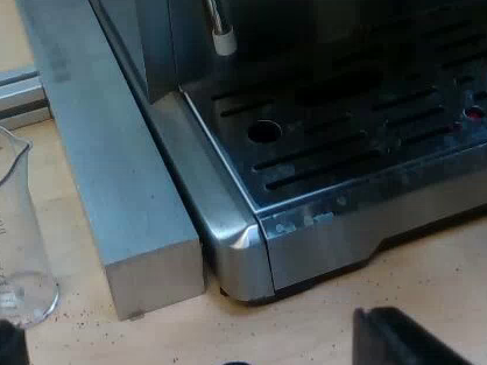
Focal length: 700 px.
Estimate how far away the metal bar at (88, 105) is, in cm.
43.8
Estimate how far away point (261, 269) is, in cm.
36.2
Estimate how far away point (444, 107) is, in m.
0.398
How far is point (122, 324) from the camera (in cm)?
39.0
